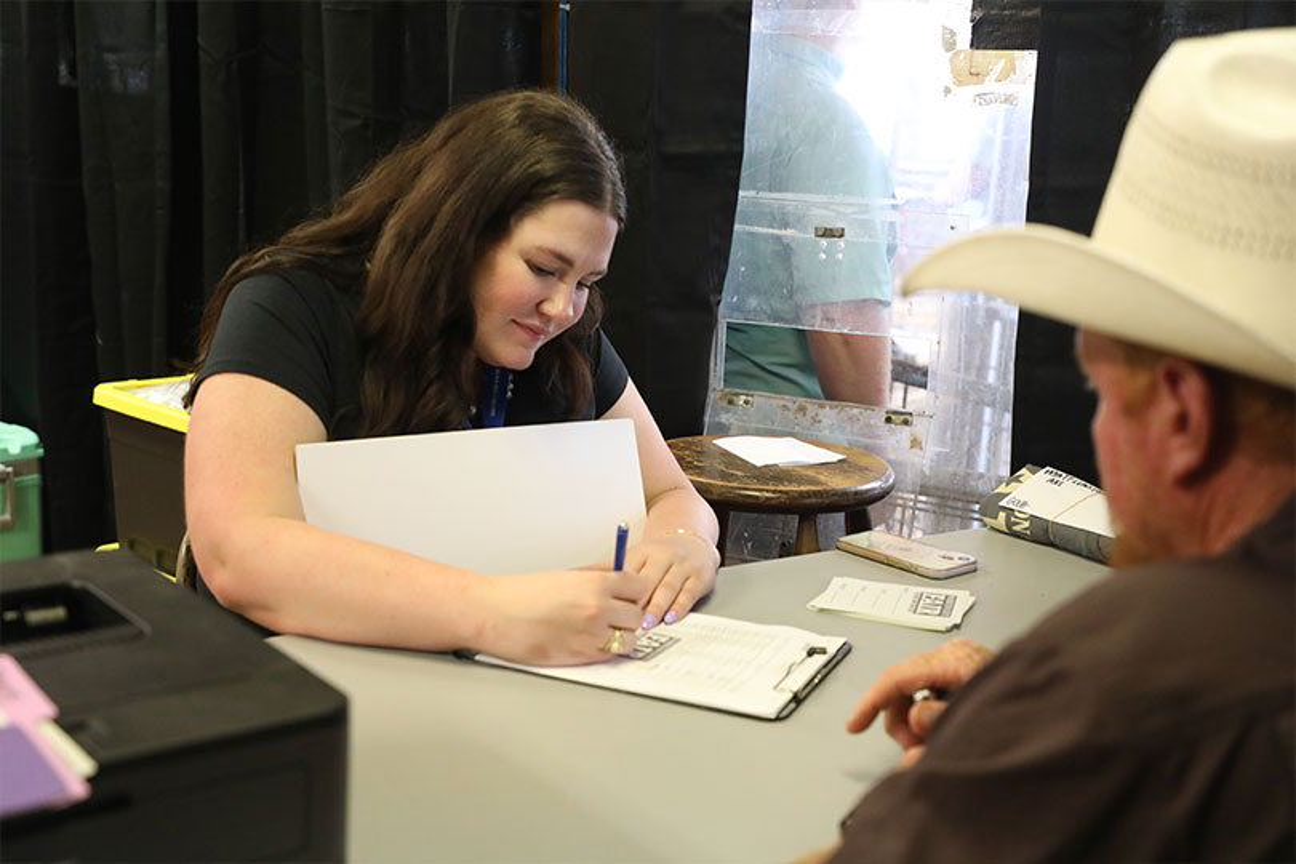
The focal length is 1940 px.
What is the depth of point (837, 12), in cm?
269.3
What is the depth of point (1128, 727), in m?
1.172
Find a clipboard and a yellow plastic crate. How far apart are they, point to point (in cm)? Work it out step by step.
Clipboard: at (712, 668), depth ≈ 172.3 cm
Yellow plastic crate: at (148, 464), depth ≈ 272.1 cm
Difference in the image plane ≈ 77.5 cm
Depth difference = 272.1 − 172.3 = 99.8 cm
Straight-line distance = √(difference in the image plane² + depth difference²) = √(77.5² + 99.8²) = 126.4 cm
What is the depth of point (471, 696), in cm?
165.1
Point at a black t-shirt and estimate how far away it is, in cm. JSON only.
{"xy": [332, 364], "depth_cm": 193.2}
